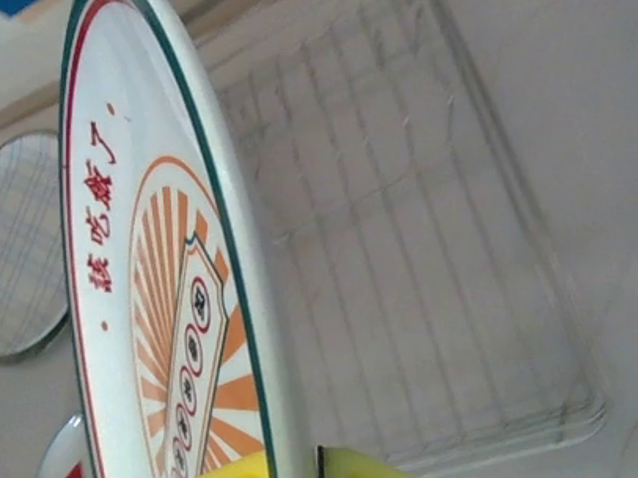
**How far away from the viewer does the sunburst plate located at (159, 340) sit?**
16.9cm

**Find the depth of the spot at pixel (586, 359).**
41.7cm

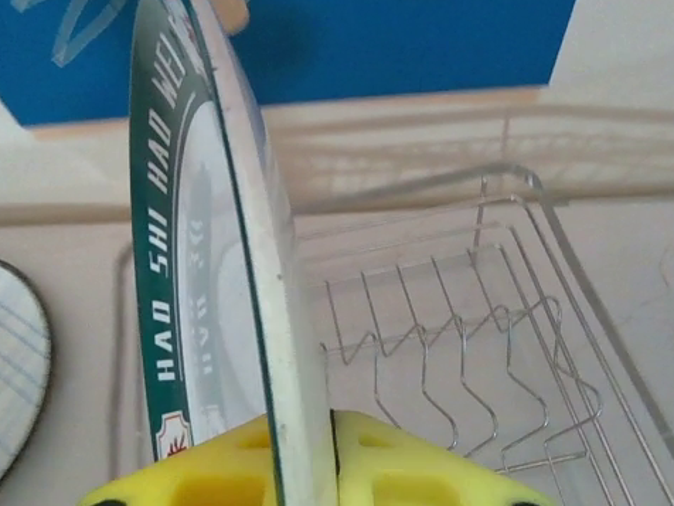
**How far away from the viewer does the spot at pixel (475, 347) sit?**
44.8cm

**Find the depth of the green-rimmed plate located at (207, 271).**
17.3cm

